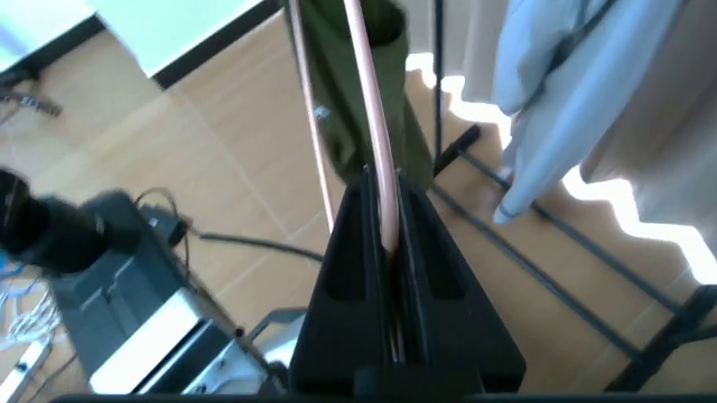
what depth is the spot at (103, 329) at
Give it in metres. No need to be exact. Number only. 0.4
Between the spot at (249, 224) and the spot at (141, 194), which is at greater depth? spot at (141, 194)
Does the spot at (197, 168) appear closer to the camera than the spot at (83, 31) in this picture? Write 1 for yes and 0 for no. 1
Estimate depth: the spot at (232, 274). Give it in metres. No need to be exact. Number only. 1.2
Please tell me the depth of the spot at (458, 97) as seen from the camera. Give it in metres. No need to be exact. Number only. 1.2
